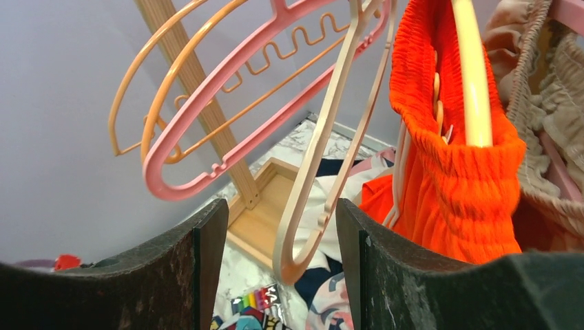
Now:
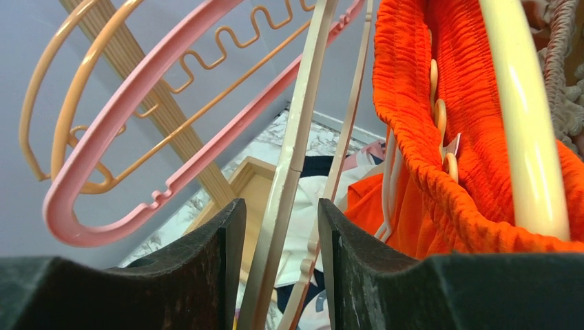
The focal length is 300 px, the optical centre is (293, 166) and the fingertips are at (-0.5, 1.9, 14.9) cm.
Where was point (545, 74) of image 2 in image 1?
[513, 84]
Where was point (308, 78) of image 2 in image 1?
[337, 83]
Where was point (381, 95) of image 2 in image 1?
[395, 94]
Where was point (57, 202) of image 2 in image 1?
[152, 164]
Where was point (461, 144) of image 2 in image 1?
[453, 134]
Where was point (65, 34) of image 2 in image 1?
[147, 50]
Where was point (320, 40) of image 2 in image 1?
[349, 54]
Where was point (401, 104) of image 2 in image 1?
[410, 102]
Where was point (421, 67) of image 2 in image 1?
[426, 77]
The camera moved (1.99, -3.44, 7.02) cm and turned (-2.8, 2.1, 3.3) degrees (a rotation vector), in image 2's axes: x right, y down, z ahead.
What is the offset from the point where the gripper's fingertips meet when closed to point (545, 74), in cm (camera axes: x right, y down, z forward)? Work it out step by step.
Match in image 1: (513, 84)
Lens distortion: small
Corrected for the turn = (513, 84) rotated by (2.8, -2.1, -3.3) degrees = (494, 58)
Disparity in x = 494 - 545 = -51 px
Pixels from centre = 494 - 293 = 201 px
Depth = (focal length * move right - pixels from centre * move ahead) / disparity = (300 * 1.99 - 201 * 7.02) / (-51) = (597 - 1411.02) / (-51) = -814.02 / (-51) = 16.0 cm
Right of the camera ~ 13.7 cm
Down from the camera ~ -5.0 cm
Offset = (right, down, depth) - fingertips = (13.7, -5.0, 16.0) - (-0.5, 1.9, 14.9) = (14.2, -6.9, 1.1) cm
Between the fingers? no
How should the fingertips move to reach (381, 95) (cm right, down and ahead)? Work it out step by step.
Match in image 1: (395, 94)
Lens distortion: small, but there's too little parallax to triangulate reliably
Depth by eye ~ 18.0 cm
Right of the camera = (x - centre x) * depth / focal length = (381 - 293) * 18.0 / 300 = 5.3 cm
Down from the camera = (y - centre y) * depth / focal length = (95 - 166) * 18.0 / 300 = -4.3 cm
Offset = (right, down, depth) - fingertips = (5.3, -4.3, 18.0) - (-0.5, 1.9, 14.9) = (5.8, -6.2, 3.1) cm
Between the fingers? no
